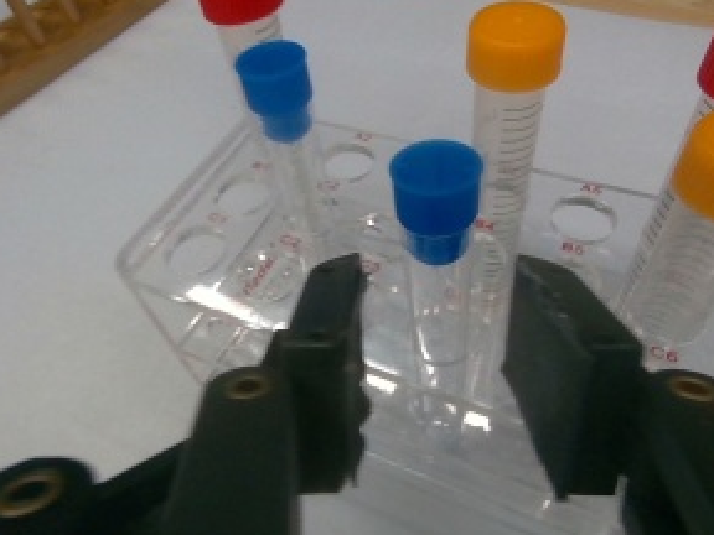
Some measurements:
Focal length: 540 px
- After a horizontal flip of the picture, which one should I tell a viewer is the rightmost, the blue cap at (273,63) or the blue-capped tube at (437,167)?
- The blue cap
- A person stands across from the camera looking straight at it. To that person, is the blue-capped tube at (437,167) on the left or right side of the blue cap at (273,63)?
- Left
